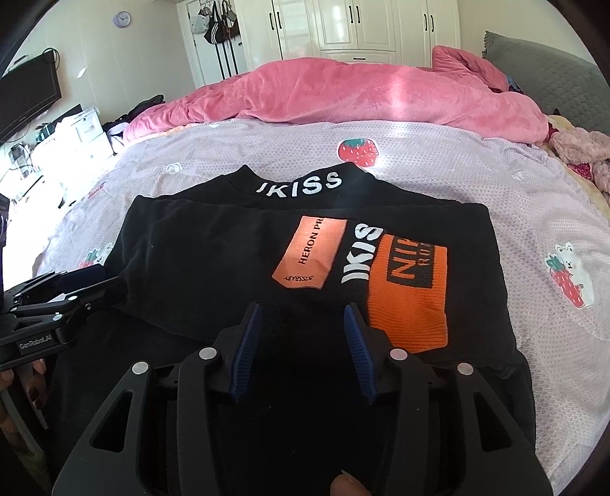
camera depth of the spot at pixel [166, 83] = 192.9 cm
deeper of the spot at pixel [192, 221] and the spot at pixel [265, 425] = the spot at pixel [192, 221]
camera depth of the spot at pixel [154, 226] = 20.6 cm
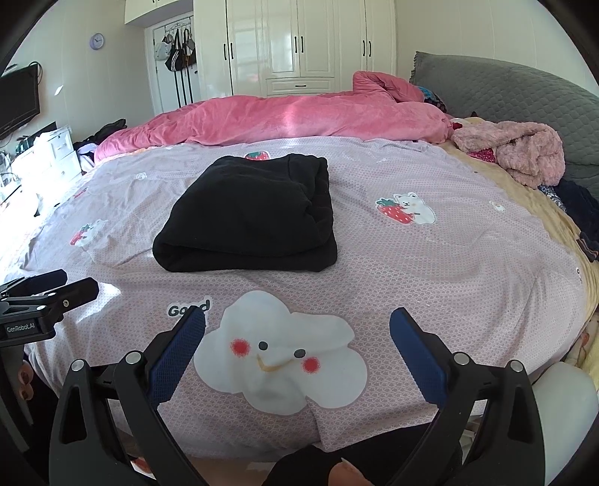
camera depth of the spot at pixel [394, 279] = 19.8 cm
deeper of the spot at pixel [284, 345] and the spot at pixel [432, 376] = the spot at pixel [284, 345]
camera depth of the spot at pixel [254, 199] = 23.9 cm
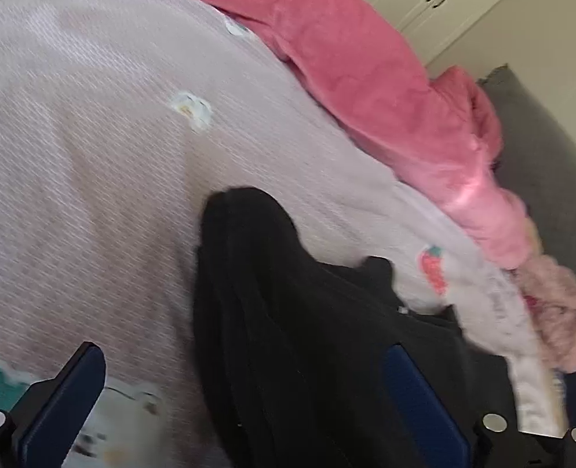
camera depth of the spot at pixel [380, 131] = 42.4 cm
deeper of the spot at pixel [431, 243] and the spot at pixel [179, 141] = the spot at pixel [431, 243]
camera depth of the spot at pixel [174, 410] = 12.6 cm
